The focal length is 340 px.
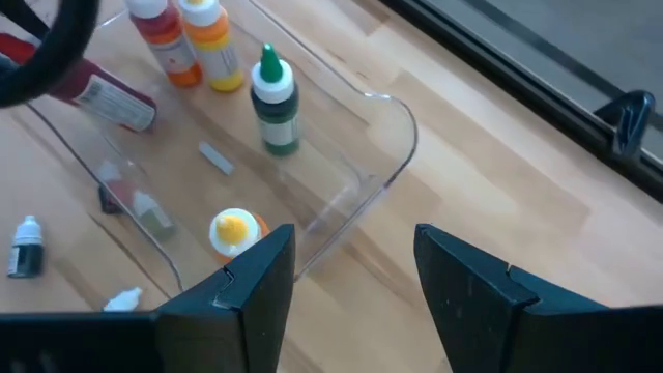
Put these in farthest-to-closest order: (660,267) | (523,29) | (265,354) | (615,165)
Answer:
1. (523,29)
2. (615,165)
3. (660,267)
4. (265,354)

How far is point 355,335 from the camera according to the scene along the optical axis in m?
0.268

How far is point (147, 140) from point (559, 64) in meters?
1.658

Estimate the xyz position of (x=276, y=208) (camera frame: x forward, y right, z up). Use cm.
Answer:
(29.5, -4.8, -2.0)

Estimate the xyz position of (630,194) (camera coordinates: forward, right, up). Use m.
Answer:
(0.321, 0.289, -0.008)

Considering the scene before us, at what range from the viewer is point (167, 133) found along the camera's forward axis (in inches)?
12.24

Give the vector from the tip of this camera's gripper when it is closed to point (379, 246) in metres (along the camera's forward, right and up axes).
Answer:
(0.182, 0.032, -0.033)

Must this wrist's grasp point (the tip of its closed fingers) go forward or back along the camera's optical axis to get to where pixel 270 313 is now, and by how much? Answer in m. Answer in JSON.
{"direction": "back", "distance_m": 0.034}

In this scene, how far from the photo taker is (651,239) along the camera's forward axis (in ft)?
1.008

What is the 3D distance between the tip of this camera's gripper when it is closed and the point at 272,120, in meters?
0.159

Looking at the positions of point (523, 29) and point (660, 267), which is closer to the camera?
point (660, 267)

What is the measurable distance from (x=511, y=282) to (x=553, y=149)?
0.326m

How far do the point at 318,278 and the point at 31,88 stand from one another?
226 mm

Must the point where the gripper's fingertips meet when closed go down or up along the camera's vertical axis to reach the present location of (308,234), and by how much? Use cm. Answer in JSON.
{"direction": "down", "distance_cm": 2.3}

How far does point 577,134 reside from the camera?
0.332 m

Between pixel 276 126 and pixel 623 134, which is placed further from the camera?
pixel 623 134

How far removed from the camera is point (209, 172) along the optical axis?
0.990 ft

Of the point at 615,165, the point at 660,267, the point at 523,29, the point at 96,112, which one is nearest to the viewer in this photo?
the point at 96,112

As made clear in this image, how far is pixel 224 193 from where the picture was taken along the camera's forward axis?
297 mm

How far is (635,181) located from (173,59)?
1.460ft

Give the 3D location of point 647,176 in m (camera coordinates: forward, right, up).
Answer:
(0.315, 0.300, 0.009)

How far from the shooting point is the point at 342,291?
27.7 centimetres

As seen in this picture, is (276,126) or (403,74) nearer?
(276,126)

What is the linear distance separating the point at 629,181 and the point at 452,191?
7.05 inches

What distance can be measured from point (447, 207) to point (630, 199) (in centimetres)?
18.2

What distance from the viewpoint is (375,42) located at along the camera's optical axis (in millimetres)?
358

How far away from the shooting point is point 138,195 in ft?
0.955
